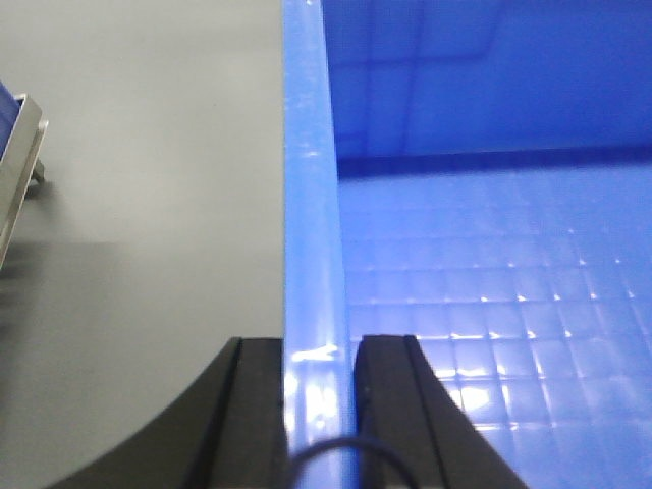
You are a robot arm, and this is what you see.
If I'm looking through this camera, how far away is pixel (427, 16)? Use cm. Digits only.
27

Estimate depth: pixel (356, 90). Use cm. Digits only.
30

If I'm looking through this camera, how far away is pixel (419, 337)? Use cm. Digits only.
28

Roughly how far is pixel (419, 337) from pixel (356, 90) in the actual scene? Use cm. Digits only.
15

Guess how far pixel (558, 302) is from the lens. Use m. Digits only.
0.29

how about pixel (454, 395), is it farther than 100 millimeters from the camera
Yes

